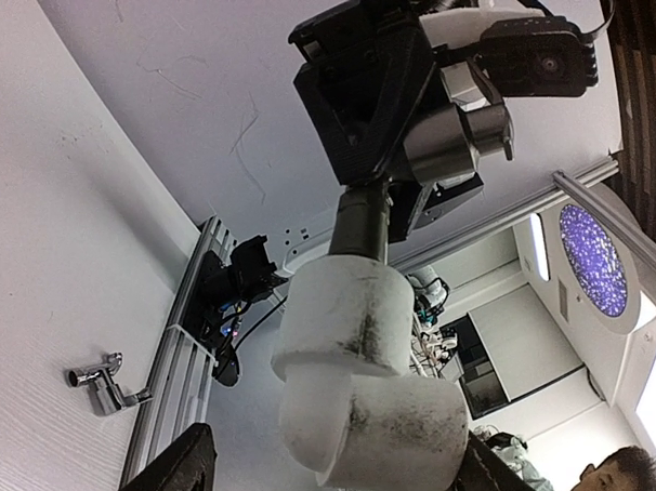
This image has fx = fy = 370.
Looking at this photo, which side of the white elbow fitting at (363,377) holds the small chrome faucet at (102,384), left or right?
left
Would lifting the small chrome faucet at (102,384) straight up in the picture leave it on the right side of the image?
no
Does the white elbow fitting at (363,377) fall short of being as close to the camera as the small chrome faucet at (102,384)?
no
